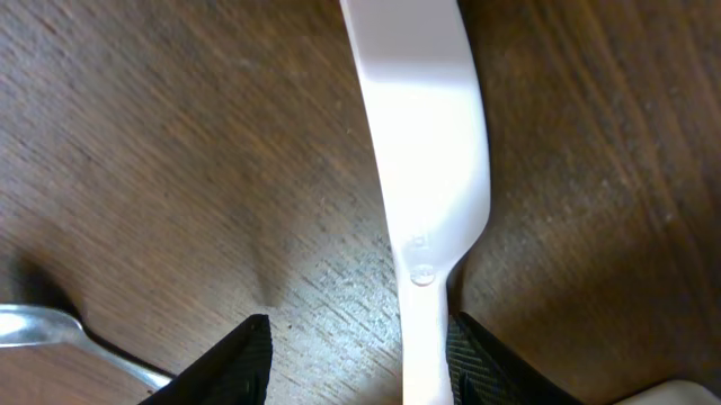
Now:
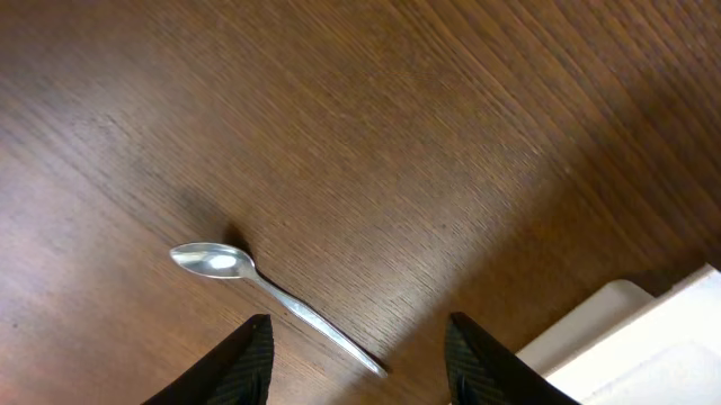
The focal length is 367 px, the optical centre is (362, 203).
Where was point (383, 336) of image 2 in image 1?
out of view
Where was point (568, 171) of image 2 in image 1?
[669, 219]
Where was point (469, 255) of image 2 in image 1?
hidden
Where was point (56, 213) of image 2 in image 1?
out of view
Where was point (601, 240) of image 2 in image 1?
[677, 325]
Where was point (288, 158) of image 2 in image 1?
[126, 142]
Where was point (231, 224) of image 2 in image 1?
[23, 256]
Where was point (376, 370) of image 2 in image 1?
out of view
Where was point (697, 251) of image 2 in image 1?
out of view
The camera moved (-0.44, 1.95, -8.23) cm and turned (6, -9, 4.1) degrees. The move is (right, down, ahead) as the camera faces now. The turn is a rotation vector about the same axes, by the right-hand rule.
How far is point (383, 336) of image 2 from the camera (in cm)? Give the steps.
Same point in image 1: out of view, so can't triangulate
Depth ≈ 20.6 cm
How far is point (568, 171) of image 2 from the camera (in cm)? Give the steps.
Same point in image 1: (669, 219)
Lens distortion: small
Corrected for the turn = (669, 219) rotated by (-6, 9, -4.1) degrees = (788, 236)
Parallax in x = 788 - 568 = 220 px
Pixels from centre = 788 - 362 = 426 px
Depth = (focal length × move right - pixels from centre × move ahead) / parallax = (367 × (-0.44) - 426 × (-8.23)) / 220 = (-161.48 - (-3505.98)) / 220 = 3344.5 / 220 = 15.2 cm
